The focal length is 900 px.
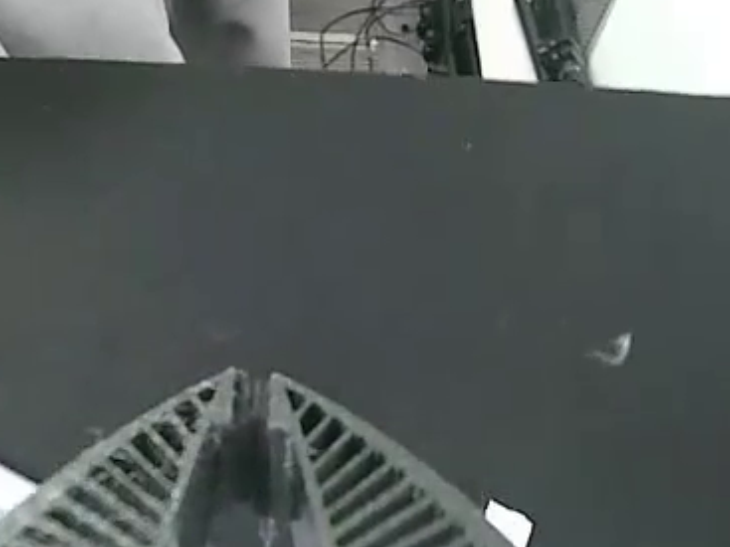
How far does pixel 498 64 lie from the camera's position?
41.71 inches

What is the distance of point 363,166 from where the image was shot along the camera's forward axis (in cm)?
47.7

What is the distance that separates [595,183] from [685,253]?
0.057 meters

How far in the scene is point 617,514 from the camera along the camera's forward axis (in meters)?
0.398

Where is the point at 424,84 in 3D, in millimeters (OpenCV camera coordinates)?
(34, -107, 508)

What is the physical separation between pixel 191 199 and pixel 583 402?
0.709ft

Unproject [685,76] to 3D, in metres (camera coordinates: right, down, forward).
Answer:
(0.320, -0.198, 0.919)

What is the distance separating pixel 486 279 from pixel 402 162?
81 millimetres

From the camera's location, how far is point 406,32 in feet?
4.057

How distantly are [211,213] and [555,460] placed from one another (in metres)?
0.204

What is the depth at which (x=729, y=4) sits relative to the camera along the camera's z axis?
84.3cm

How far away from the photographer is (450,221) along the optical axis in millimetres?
463

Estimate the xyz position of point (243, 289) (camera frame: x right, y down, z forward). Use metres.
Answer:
(-0.059, 0.008, 0.435)

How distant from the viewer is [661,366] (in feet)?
1.420

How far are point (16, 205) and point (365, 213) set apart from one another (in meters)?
0.178

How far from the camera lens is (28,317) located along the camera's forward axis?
16.47 inches

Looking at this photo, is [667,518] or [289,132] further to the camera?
[289,132]

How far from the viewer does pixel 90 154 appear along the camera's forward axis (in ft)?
1.533

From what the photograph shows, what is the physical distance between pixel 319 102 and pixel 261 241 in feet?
0.316
